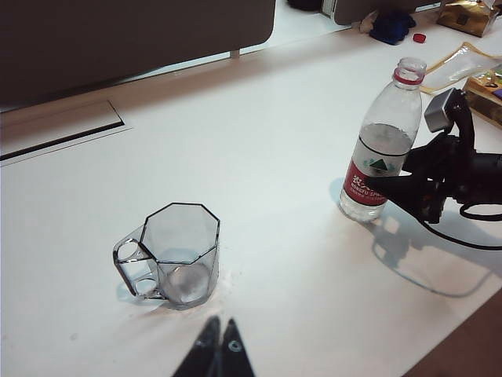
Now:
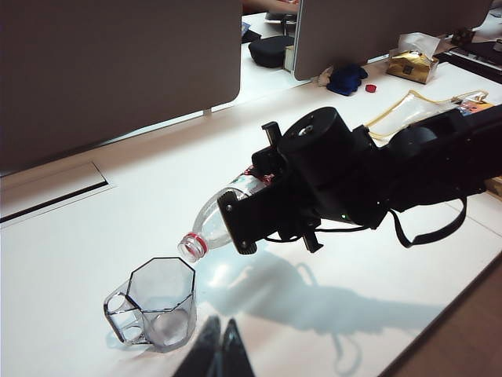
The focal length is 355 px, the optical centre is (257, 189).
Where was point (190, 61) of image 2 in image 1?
out of view
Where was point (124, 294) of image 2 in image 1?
[137, 241]
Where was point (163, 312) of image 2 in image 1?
[182, 264]
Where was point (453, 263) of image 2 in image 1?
out of view
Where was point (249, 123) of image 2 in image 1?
[282, 69]
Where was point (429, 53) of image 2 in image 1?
[489, 2]
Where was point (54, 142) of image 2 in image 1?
[66, 75]
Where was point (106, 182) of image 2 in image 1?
[122, 123]
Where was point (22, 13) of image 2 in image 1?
out of view
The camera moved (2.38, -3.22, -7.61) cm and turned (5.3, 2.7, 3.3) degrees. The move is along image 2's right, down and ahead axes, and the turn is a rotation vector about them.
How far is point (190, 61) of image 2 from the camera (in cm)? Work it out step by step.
Match in image 1: out of view, so can't triangulate
Depth by eye ≈ 80.7 cm
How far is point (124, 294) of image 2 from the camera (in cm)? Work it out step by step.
Match in image 1: (137, 241)
Lens distortion: small
With the camera's turn undone = (137, 241) rotated by (-5.3, -2.7, -3.3) degrees = (120, 284)
Shift in y = 284 − 294 = -10 px
Pixels from centre = 284 − 189 = 95 px
Depth = (focal length × move down − pixels from centre × move ahead) ÷ shift = (355 × (-3.22) − 95 × (-7.61)) ÷ (-10) = (-1143.1 − (-722.95)) ÷ (-10) = -420.15 ÷ (-10) = 42.0 cm
